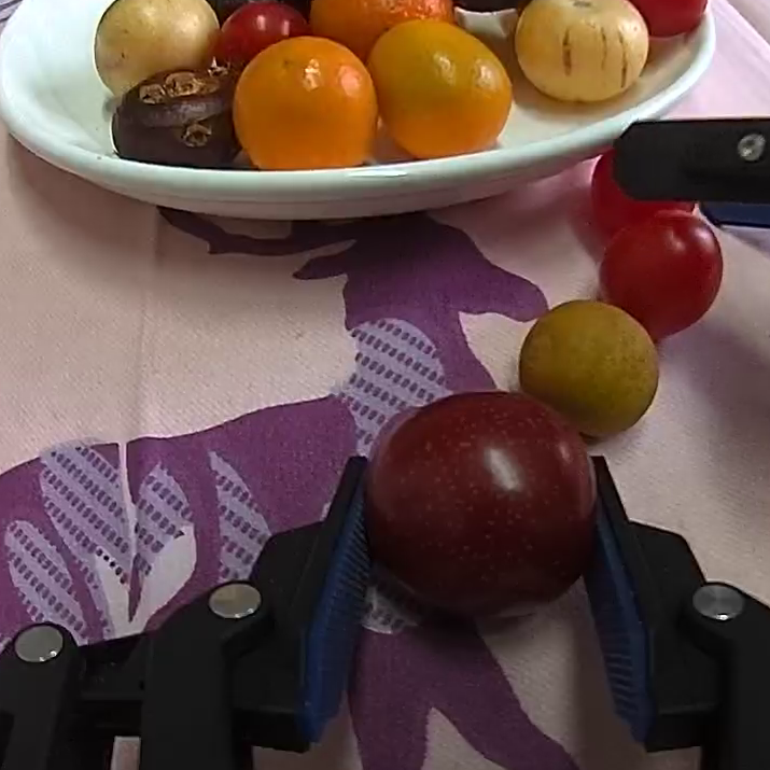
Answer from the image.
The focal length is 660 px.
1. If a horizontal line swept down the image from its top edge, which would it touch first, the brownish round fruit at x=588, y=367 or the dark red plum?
The brownish round fruit
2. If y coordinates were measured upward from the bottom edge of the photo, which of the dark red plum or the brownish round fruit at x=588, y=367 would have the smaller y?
The dark red plum
